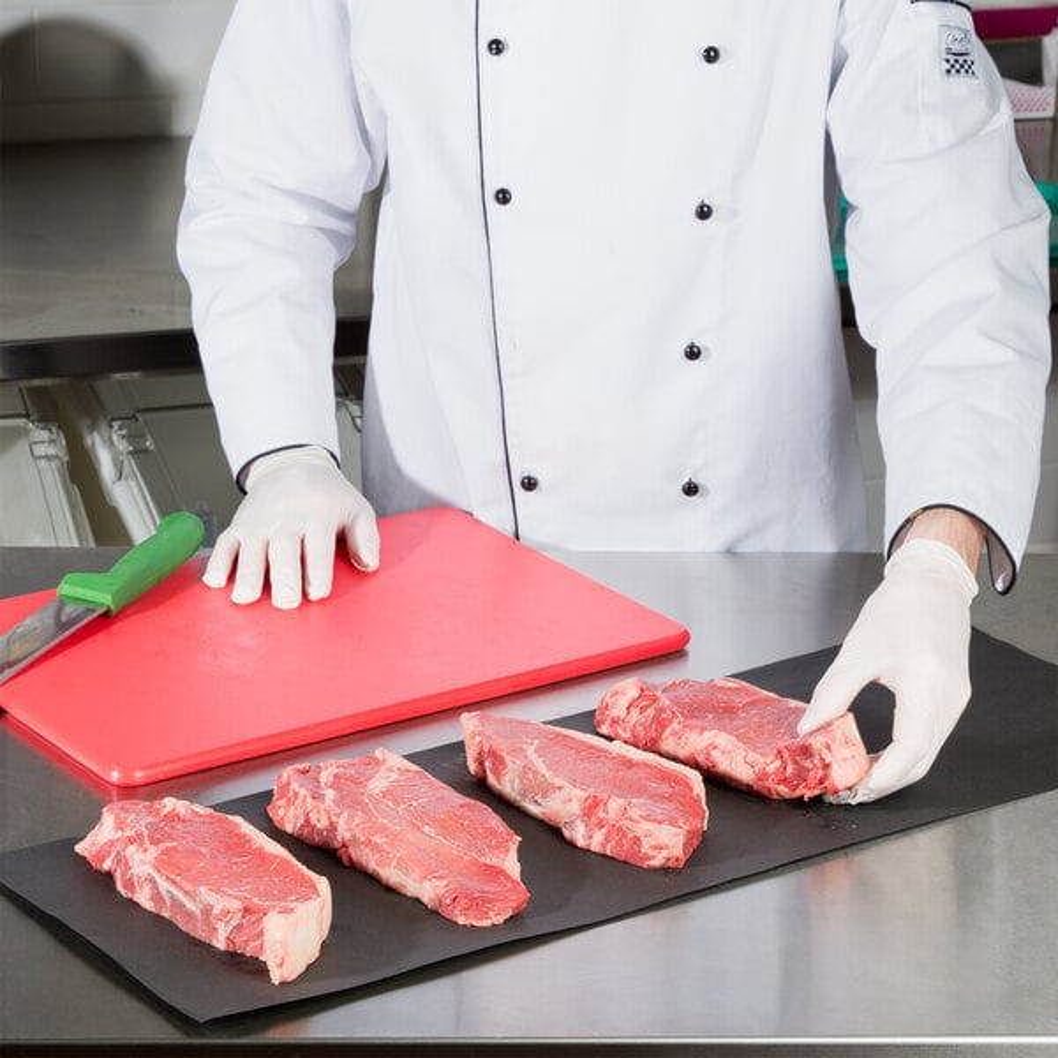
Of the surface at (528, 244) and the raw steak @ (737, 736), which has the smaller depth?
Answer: The raw steak @ (737, 736).
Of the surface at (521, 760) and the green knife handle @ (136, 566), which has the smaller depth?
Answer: The surface at (521, 760).
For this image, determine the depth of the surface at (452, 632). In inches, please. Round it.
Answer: 78 inches.
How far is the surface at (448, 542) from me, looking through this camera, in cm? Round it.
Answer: 214 centimeters.
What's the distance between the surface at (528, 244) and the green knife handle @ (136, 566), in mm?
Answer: 444 millimeters.
